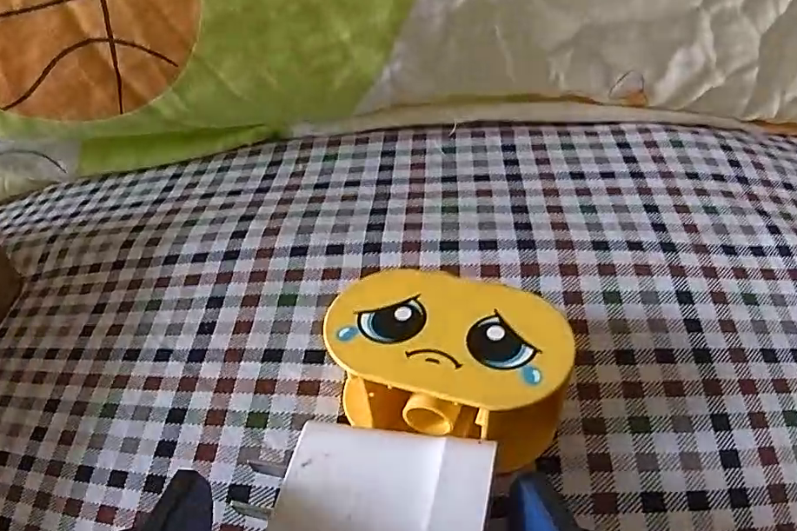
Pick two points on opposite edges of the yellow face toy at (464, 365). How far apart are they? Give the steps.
Physical size ≈ 6.1 cm
Edge pixels: (324, 322), (563, 396)
Size in the image = √((563 − 324)² + (396 − 322)²) = 250 px
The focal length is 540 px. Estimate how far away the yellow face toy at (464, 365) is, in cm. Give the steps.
Distance = focal length × physical size / size in the image = 540 × 6.1 / 250 = 13.2 cm
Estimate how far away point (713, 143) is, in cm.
20.7
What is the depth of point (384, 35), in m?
0.195
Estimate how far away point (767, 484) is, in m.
0.112
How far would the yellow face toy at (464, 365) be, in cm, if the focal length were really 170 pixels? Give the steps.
Distance = focal length × physical size / size in the image = 170 × 6.1 / 250 = 4.1 cm
